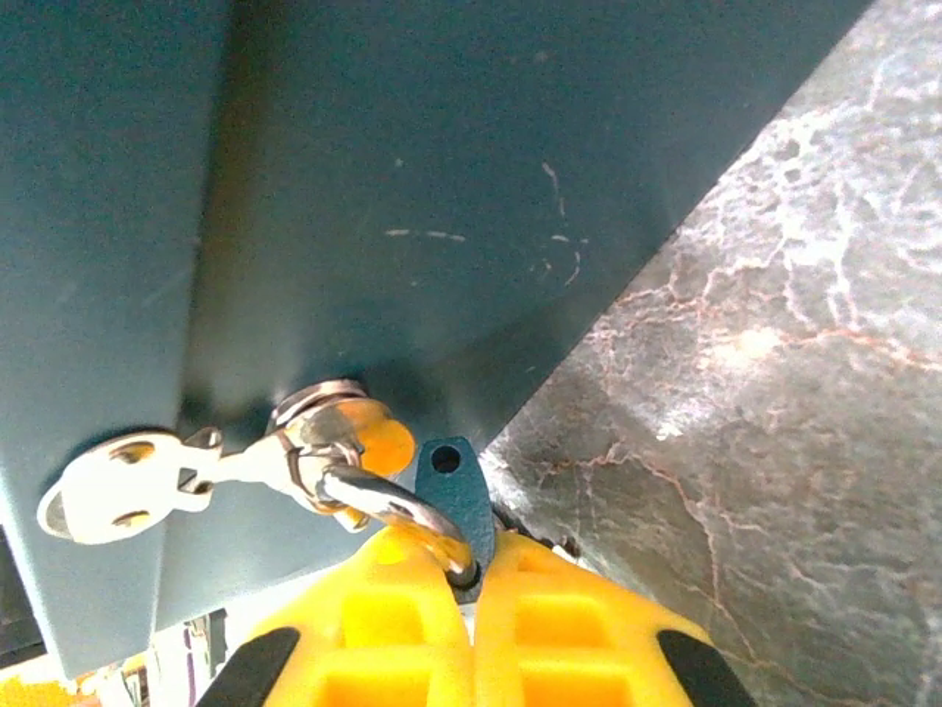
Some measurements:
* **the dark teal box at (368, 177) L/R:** left
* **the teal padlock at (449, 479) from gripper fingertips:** 1.7 cm
